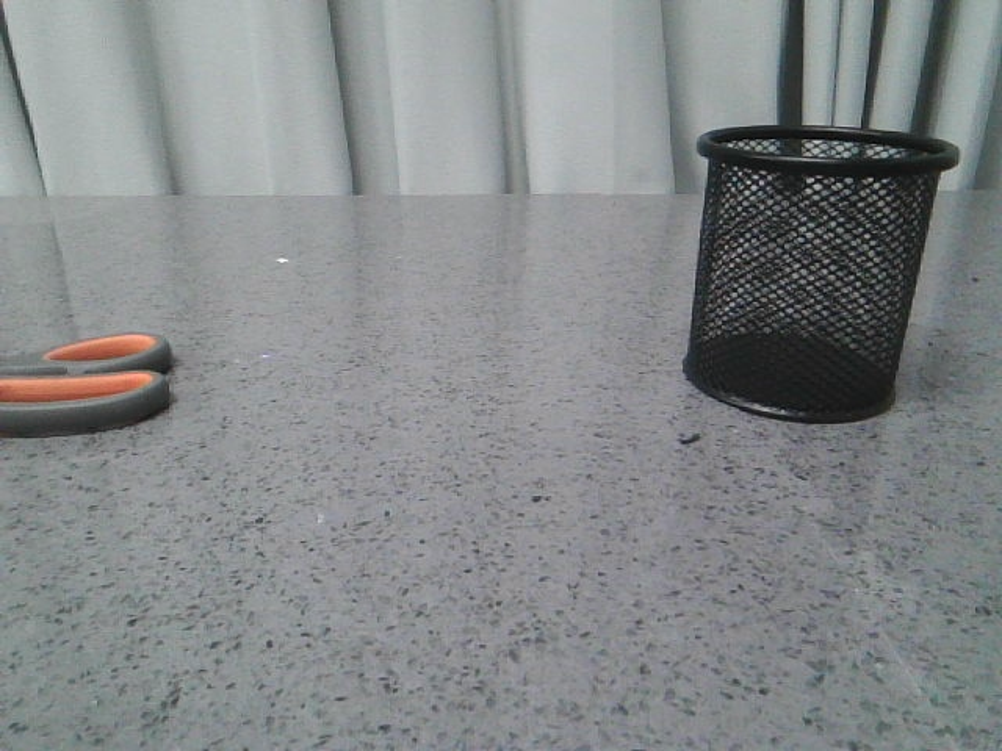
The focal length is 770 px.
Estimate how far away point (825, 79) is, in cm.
64.9
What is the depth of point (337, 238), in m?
0.686
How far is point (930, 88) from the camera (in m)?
0.715
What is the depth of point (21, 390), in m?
0.299
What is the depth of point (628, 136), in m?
0.648
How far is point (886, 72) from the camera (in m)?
0.666
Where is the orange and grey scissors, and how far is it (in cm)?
(100, 382), 30.4 cm
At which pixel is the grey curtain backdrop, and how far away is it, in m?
(99, 97), 0.638 m
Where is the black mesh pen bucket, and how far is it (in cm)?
(811, 238), 26.3 cm
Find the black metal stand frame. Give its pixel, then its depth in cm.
(791, 93), 76.5 cm
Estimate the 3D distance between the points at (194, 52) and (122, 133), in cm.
9.8
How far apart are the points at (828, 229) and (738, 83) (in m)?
0.472
